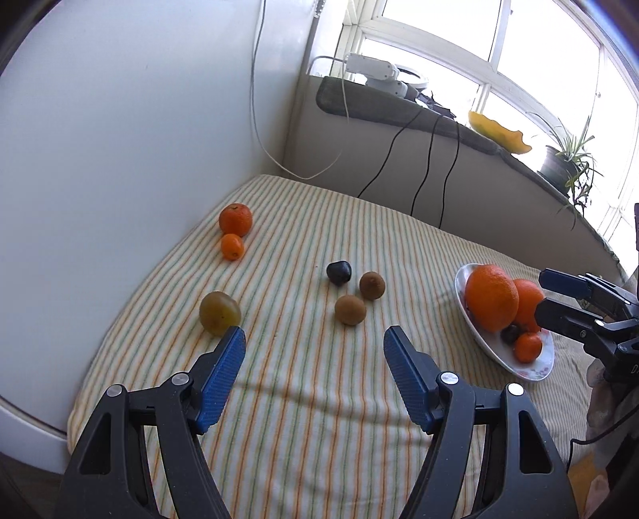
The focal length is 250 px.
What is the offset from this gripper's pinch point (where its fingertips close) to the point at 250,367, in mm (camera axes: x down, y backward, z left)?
(38, -29, 46)

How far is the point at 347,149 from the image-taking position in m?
0.482

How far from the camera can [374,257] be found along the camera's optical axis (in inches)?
11.47

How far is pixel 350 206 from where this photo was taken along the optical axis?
0.372 metres

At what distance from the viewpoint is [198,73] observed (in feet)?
0.514

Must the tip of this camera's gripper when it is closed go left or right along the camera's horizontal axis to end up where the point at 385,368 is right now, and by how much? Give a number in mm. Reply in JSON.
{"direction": "right", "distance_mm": 57}

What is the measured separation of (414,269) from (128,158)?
1.052 ft

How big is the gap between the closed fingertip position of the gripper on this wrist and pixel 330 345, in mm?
66

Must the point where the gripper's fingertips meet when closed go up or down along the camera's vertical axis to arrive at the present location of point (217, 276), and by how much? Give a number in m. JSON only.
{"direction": "up", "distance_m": 0.024}

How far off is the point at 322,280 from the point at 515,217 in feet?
1.917

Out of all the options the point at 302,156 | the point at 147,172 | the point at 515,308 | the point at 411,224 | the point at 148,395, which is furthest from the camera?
the point at 302,156

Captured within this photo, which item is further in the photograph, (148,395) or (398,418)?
(398,418)

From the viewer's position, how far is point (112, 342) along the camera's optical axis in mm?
139

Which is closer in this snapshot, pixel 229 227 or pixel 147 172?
pixel 147 172

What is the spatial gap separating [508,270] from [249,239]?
0.450 meters

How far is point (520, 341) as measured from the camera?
0.199 m

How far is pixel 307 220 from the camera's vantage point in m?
0.319

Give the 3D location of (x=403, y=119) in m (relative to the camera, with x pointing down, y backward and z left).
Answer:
(-0.301, -0.418, -0.182)

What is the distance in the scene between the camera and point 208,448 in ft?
0.357

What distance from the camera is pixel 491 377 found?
0.184 meters

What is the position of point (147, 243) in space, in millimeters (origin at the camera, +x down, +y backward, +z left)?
(-20, -189, 156)

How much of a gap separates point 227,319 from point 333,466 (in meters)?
0.126

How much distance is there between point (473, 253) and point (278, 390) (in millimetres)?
385

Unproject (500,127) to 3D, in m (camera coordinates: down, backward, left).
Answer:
(-0.316, -0.376, -0.426)

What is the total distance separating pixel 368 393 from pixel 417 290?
0.143 meters

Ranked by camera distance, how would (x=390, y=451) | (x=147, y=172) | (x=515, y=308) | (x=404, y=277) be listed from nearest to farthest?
1. (x=390, y=451)
2. (x=147, y=172)
3. (x=515, y=308)
4. (x=404, y=277)
